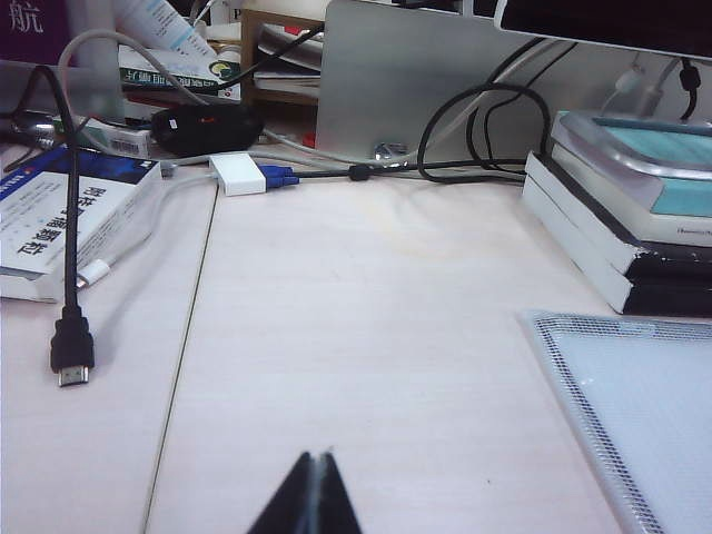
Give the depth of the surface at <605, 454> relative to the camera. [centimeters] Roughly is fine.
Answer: 28 centimeters
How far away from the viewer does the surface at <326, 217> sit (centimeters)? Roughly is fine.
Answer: 46 centimeters
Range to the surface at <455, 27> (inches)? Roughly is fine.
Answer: 20 inches
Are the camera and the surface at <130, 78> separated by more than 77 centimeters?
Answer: no
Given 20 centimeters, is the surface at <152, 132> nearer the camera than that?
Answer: no
